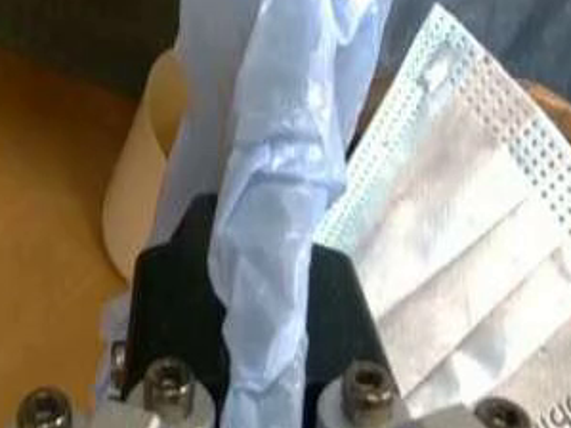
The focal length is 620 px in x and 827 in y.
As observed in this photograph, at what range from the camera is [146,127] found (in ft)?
2.675

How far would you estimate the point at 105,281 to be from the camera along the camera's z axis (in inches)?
37.49

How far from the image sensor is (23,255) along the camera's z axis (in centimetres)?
88.8

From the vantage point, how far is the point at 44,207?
0.941 m

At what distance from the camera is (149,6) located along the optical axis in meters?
1.086

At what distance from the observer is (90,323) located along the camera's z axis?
0.911 m

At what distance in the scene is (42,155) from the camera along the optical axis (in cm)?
97.4

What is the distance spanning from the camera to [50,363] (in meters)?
0.848
